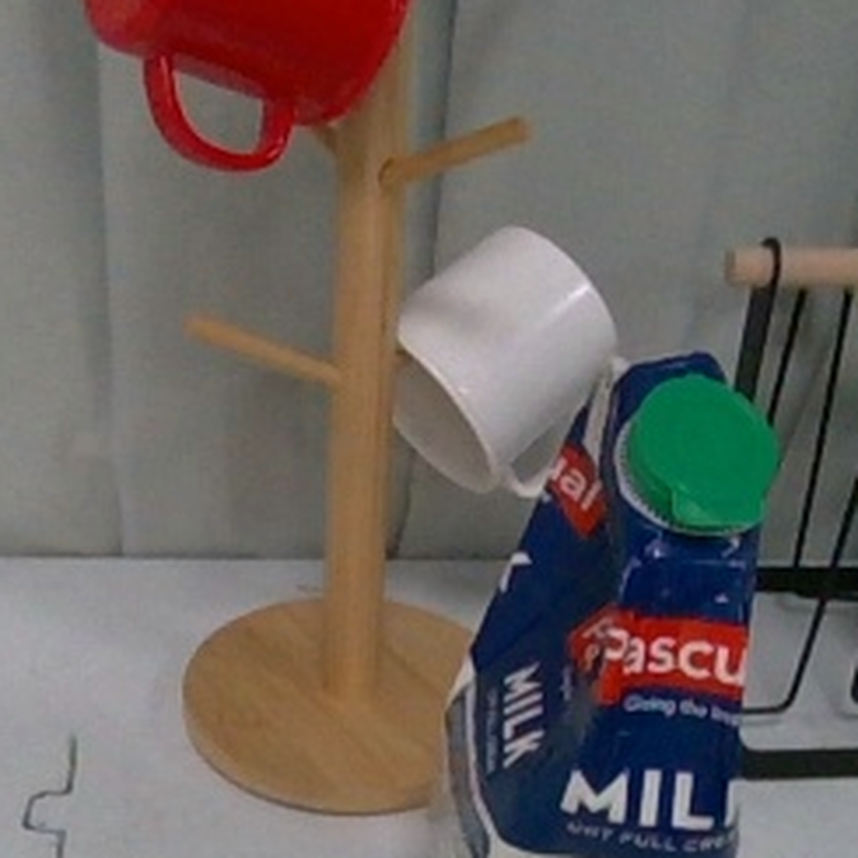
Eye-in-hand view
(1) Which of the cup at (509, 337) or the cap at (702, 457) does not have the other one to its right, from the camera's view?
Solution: the cap
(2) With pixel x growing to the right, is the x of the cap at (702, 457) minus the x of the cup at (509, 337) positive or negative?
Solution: positive
